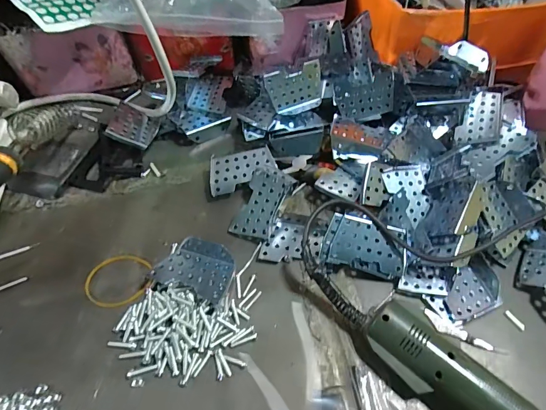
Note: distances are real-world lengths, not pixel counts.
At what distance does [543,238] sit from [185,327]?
0.36m

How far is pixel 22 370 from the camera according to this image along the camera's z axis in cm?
30.7

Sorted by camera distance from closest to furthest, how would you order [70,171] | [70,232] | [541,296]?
[541,296] → [70,232] → [70,171]

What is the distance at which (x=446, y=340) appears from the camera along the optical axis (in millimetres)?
271

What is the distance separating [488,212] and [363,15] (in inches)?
11.90

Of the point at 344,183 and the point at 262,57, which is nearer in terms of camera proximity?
the point at 344,183

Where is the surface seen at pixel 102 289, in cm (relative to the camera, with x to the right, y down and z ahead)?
(-15.2, 7.6, 34.2)

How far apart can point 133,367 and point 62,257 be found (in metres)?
0.13

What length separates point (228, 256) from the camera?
351mm

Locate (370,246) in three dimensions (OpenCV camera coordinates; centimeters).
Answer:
(9.1, 3.8, 33.2)

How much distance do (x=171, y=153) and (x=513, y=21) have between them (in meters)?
0.45

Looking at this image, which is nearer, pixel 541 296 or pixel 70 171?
pixel 541 296

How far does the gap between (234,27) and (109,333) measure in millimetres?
346

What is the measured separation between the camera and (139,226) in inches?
14.96

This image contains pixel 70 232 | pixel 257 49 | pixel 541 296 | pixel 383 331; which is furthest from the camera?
pixel 257 49

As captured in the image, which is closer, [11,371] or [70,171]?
[11,371]

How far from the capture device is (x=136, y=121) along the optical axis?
0.45m

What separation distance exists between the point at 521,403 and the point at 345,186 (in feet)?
0.75

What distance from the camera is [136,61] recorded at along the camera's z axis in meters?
0.51

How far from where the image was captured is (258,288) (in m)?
0.34

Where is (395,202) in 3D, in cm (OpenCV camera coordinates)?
(12.4, -0.3, 35.7)

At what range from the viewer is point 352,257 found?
1.088 ft

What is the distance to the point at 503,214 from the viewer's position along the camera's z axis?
0.34m
